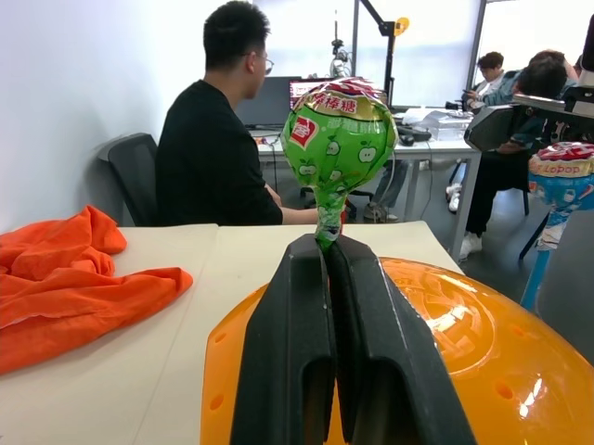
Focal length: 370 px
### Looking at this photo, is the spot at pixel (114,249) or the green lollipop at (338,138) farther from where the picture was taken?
The spot at pixel (114,249) is the farther one.

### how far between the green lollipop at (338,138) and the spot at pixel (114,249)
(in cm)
approx 66.6 centimeters

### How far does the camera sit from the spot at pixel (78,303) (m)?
0.464 meters from the camera.

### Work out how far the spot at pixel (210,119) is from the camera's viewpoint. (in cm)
That's 88.2 centimeters.

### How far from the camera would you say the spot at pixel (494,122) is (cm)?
It's 26.9 centimeters away.

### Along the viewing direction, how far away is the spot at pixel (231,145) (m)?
Depth: 0.890 meters.

